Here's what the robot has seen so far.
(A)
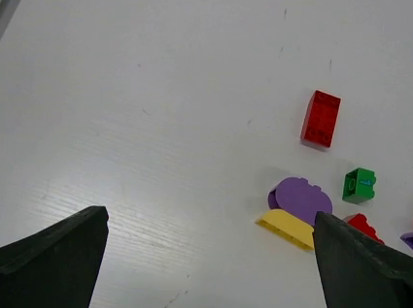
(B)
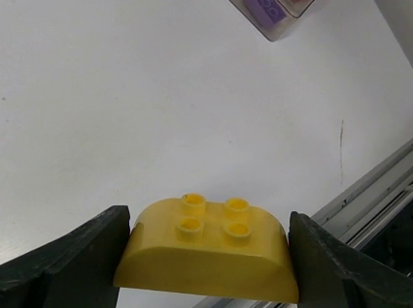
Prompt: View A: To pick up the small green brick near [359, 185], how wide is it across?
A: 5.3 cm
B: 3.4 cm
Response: B: 3.4 cm

